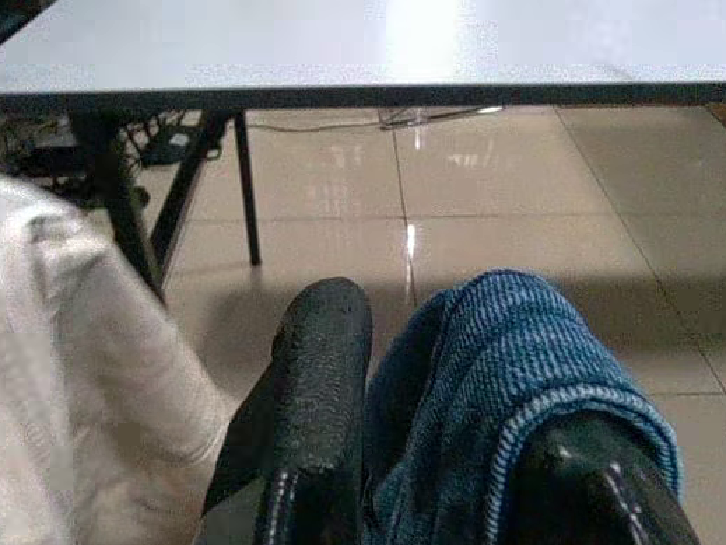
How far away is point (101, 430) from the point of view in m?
0.281

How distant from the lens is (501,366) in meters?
0.070

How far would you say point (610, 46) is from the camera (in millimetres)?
424

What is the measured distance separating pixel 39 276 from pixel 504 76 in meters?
0.309

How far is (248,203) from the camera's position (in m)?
1.143

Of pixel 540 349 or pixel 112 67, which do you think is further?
pixel 112 67

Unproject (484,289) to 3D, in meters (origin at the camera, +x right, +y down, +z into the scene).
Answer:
(0.019, 0.003, 0.089)

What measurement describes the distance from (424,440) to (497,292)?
24 millimetres

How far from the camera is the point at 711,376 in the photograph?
1.020 meters

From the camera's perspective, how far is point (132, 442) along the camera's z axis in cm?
30.9

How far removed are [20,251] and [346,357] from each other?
0.162 meters

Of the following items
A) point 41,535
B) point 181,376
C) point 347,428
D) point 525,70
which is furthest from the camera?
point 525,70

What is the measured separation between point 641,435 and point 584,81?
36.6 cm

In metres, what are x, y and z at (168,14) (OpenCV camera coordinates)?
(-0.165, -0.219, 0.486)

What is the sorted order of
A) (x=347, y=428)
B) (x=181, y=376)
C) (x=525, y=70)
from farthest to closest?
(x=525, y=70) > (x=181, y=376) > (x=347, y=428)

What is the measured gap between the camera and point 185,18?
0.479 meters

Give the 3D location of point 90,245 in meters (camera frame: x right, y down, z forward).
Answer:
(-0.099, -0.010, 0.210)

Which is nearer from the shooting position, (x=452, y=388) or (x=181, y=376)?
(x=452, y=388)

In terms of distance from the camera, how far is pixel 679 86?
0.377 metres

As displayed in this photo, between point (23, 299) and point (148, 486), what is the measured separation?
0.608 feet

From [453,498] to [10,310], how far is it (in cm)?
17.6

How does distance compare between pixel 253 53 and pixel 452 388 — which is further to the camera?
pixel 253 53

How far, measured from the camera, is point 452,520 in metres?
0.068
